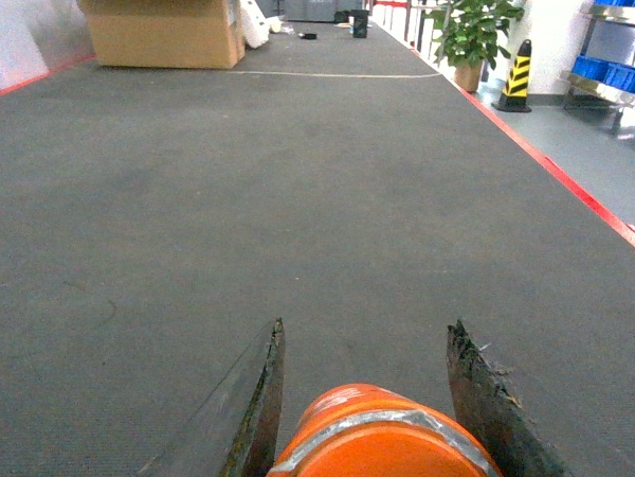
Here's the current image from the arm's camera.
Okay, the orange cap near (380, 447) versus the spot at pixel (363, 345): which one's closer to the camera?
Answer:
The orange cap near (380, 447).
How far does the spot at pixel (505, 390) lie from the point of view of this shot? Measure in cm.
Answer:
About 10.9 cm.
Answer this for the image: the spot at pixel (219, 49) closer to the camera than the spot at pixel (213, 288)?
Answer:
No.
